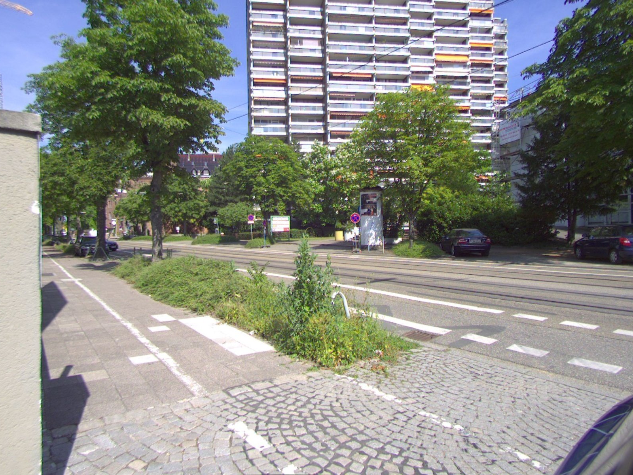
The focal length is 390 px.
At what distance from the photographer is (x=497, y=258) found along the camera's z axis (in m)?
18.8

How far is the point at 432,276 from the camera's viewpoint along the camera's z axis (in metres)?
12.2

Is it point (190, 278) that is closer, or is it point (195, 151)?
point (190, 278)

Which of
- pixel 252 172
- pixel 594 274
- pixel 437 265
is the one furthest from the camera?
pixel 252 172

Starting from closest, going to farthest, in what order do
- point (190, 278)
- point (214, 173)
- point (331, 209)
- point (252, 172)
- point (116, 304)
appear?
point (116, 304) → point (190, 278) → point (252, 172) → point (331, 209) → point (214, 173)

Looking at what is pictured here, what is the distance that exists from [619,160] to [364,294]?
63.5ft

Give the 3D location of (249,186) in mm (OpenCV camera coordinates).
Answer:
(-6874, -5019, 39473)

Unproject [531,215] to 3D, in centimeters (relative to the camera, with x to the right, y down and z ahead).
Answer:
(1281, -125, 2452)

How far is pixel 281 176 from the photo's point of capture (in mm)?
36488

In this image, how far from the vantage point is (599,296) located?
843 centimetres

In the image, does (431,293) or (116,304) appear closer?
(116,304)

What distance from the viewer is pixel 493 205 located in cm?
2849

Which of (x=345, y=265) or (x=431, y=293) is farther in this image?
(x=345, y=265)

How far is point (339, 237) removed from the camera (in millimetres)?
42403

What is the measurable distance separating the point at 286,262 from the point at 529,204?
15.0m

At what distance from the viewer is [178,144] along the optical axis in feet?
41.3

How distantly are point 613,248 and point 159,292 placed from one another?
16.7 meters

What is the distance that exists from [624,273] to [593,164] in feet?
26.0

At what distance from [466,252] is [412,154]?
20.7 feet

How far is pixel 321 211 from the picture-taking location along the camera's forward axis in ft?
159

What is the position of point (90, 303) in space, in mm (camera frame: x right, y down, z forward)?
(-4708, 1332, 7874)

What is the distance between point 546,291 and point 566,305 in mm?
1689

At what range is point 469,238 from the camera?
65.8 feet
